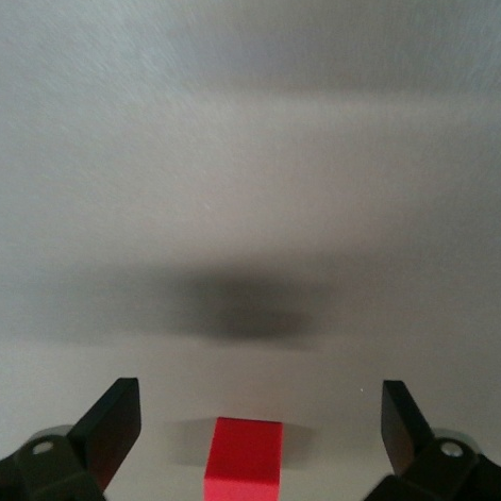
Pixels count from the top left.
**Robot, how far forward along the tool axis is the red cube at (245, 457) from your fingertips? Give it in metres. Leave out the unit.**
0.014

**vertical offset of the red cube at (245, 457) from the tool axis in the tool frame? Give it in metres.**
0.031 down

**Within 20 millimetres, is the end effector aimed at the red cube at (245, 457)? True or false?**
False.

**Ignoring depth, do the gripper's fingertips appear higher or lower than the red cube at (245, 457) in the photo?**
Higher.

